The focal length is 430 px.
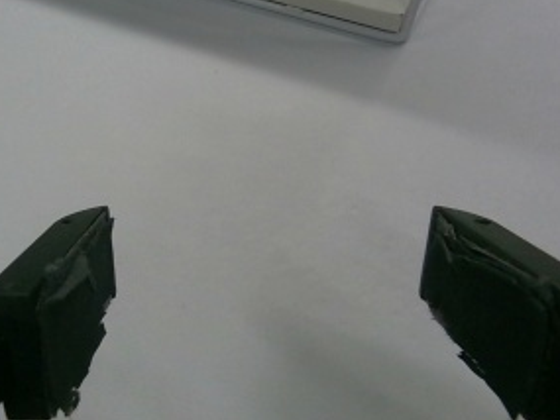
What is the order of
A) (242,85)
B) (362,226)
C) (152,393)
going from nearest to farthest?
1. (152,393)
2. (362,226)
3. (242,85)

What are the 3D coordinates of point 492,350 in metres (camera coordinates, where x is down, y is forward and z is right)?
(0.025, 0.079, 0.037)

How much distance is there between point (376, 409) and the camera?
13.9cm

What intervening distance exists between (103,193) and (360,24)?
5.95 inches

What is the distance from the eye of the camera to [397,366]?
146 mm

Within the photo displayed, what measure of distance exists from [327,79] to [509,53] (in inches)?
3.53

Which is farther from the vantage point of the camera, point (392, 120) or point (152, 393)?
point (392, 120)

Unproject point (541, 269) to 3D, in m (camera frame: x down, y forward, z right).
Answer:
(0.009, 0.073, 0.041)

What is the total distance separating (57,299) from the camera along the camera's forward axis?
64mm

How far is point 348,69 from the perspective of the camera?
0.214m

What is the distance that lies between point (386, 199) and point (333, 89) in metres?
0.064

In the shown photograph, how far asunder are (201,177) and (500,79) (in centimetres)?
14.7

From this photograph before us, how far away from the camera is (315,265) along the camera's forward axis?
0.162 meters

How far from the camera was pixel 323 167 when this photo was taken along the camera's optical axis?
185 millimetres

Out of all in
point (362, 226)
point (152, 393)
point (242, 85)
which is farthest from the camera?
point (242, 85)

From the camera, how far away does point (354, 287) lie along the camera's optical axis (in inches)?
6.26

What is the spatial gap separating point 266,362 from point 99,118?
0.136m

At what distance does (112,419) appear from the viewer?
0.133 m

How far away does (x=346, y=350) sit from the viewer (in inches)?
5.81

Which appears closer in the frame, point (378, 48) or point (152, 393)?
point (152, 393)

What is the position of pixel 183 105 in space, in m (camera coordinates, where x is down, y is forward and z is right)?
(-0.051, 0.201, -0.047)

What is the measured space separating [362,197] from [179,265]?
0.078 m
